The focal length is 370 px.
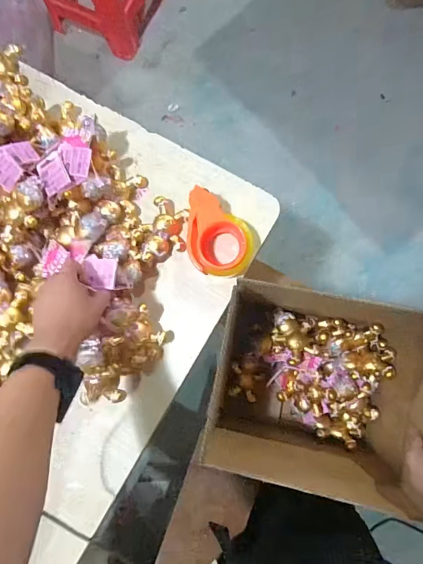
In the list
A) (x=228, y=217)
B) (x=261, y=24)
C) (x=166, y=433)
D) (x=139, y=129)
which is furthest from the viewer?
(x=261, y=24)

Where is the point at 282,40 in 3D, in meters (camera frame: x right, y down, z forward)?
(0.269, -0.922, 1.411)

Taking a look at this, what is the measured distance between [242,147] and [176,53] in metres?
0.449

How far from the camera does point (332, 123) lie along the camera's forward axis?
1.350 meters

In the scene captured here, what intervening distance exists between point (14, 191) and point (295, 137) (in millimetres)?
1043

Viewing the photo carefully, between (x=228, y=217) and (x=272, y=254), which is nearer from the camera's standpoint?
(x=228, y=217)

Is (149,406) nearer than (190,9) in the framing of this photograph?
Yes

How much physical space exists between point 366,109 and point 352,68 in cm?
15.2

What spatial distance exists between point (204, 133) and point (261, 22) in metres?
0.517

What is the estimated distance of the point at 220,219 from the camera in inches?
23.72

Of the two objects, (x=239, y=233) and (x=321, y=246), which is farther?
(x=321, y=246)

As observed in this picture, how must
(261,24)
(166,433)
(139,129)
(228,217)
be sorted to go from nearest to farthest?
(228,217), (139,129), (166,433), (261,24)

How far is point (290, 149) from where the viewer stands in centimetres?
133.9

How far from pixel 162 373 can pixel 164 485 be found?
832 millimetres

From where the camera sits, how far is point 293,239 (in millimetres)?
1357

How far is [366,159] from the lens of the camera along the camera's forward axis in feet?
4.579

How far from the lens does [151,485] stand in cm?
125.7

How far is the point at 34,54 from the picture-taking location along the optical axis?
150.9cm

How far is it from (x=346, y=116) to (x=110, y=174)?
105.3 centimetres

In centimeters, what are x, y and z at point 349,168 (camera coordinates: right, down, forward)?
(53.1, -43.4, 141.7)

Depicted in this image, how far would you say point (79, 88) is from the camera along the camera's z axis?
5.020 feet

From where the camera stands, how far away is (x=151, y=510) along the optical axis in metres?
1.238

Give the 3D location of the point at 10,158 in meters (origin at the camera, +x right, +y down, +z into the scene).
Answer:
(-0.324, -0.198, 0.596)
